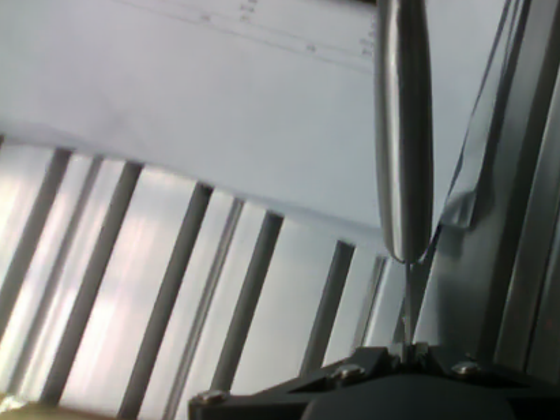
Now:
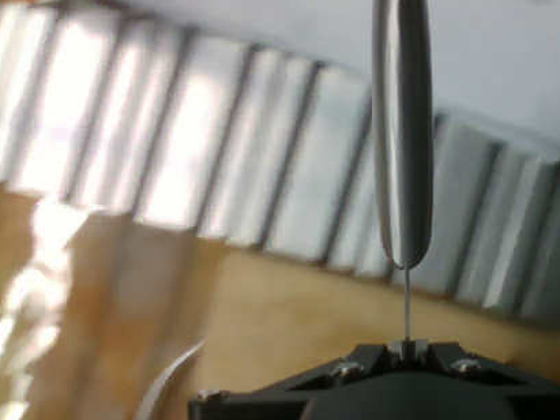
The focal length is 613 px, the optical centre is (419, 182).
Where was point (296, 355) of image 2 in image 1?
out of view
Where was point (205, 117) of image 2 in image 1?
[4, 237]
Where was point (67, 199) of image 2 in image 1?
out of view
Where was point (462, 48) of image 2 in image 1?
[294, 135]
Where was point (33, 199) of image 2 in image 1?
out of view
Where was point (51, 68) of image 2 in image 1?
out of view
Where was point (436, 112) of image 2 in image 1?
[271, 211]
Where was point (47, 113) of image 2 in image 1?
out of view
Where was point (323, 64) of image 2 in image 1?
[143, 166]
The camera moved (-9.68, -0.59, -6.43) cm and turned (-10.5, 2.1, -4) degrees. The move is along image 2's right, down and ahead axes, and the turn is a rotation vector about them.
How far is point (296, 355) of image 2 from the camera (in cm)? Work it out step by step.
Match in image 1: out of view, so can't triangulate
Depth ≈ 35.3 cm
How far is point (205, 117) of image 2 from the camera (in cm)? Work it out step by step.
Match in image 1: (4, 237)
Lens distortion: small
With the camera's turn undone = (4, 237) rotated by (10.5, -2.1, 4) degrees = (-31, 94)
Disparity in x = -31 - 205 = -236 px
Pixels from centre = -31 - 419 = -450 px
Depth = (focal length × move right - pixels from centre × move ahead) / disparity = (613 × (-9.68) - (-450) × (-6.43)) / (-236) = (-5933.84 - 2893.5) / (-236) = -8827.34 / (-236) = 37.4 cm
